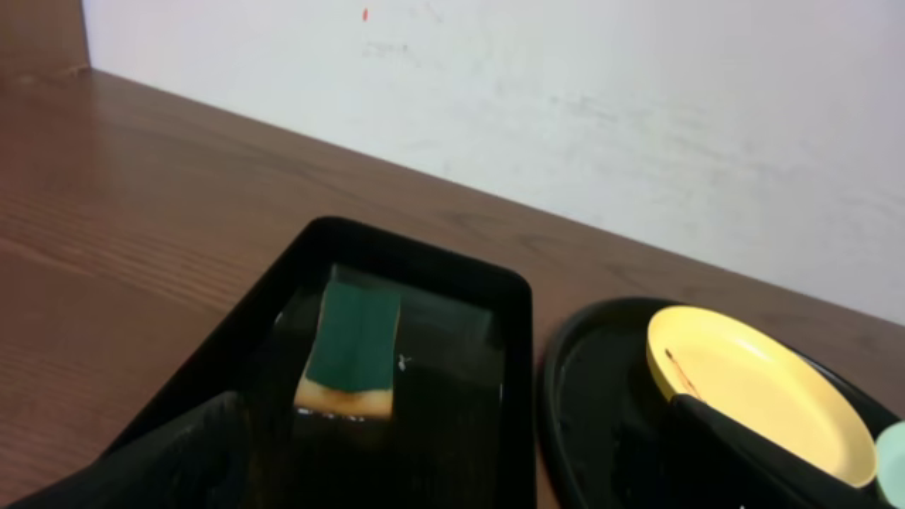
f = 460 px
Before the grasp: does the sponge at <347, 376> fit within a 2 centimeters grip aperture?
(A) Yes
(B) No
B
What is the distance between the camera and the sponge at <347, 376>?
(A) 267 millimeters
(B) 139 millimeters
A
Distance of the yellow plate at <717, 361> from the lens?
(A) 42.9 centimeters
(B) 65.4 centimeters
A
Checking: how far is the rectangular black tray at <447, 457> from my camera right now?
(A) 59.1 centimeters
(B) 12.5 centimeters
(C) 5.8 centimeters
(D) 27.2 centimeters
D
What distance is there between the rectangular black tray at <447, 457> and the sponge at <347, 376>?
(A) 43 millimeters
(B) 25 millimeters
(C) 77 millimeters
C
